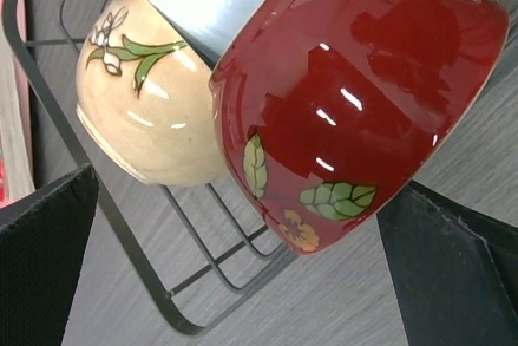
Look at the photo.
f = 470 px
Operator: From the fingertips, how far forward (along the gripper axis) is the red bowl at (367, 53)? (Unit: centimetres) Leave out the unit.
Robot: 1.2
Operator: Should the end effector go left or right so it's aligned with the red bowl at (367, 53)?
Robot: right
